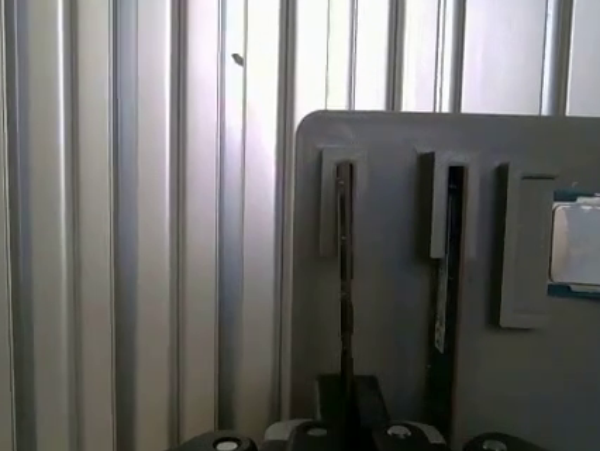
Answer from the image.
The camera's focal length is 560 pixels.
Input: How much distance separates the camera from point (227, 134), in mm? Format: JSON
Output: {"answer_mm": 206}
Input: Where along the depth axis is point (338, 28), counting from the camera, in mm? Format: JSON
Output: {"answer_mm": 202}
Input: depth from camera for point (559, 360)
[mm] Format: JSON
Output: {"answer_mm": 203}
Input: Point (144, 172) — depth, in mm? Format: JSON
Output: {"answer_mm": 207}
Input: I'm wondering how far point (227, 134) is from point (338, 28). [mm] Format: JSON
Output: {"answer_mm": 55}
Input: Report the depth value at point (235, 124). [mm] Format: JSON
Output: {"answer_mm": 205}
